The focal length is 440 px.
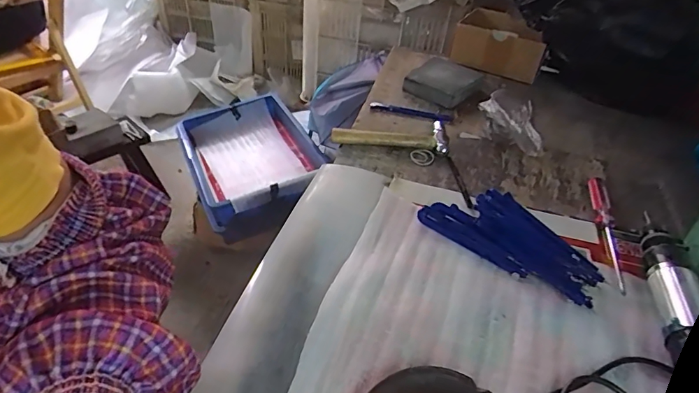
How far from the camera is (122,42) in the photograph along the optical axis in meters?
1.667

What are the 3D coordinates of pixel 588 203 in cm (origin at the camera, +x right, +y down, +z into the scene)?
(27.9, 0.9, 51.9)

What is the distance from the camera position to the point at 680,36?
2.004 feet

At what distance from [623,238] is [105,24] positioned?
6.745 ft

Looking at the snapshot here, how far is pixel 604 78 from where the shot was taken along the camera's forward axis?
0.767m

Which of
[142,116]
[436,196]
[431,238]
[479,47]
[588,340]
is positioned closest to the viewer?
[588,340]

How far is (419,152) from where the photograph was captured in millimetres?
575

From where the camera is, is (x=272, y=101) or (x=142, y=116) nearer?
(x=272, y=101)

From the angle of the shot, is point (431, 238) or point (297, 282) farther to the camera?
point (431, 238)

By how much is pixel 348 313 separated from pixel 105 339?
0.634 feet

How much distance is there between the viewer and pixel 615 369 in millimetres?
357

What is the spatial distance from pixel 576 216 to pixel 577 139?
184 millimetres

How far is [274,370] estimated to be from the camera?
1.089 ft

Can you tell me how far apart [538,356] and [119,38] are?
179.6cm

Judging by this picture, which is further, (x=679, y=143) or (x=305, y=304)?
(x=679, y=143)

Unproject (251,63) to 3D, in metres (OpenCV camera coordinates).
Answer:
(-0.422, -0.576, 1.917)

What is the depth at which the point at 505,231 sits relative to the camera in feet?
1.492

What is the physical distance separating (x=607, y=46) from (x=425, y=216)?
0.445 metres

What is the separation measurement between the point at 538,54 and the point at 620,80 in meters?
0.156

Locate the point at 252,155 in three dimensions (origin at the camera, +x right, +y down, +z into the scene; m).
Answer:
(-0.261, -0.110, 1.196)

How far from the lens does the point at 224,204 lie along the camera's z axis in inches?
36.80

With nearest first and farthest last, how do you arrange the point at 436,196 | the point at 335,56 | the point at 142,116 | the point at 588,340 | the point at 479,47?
the point at 588,340
the point at 436,196
the point at 479,47
the point at 335,56
the point at 142,116

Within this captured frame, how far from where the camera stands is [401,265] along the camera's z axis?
42.5 centimetres
